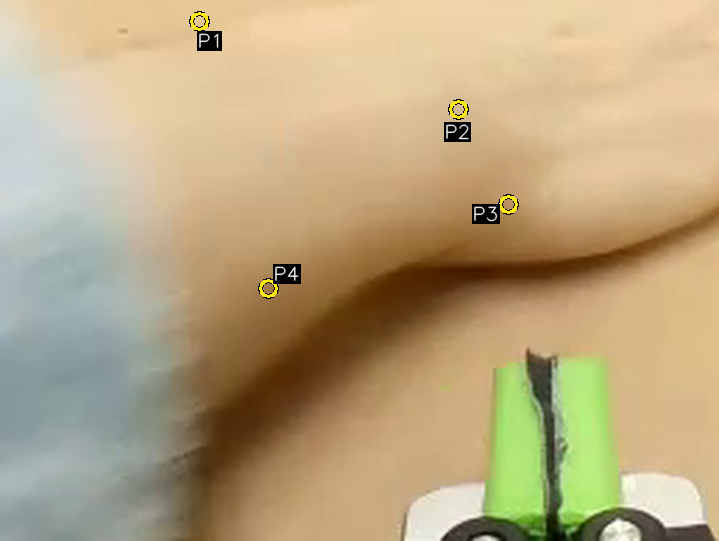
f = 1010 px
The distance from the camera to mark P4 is 16.0 centimetres.
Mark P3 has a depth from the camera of 18.7 centimetres.
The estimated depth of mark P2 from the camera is 18.1 centimetres.
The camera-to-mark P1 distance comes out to 25.9 centimetres.
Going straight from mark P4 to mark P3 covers 5.2 centimetres.
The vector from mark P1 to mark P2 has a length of 10.6 centimetres.
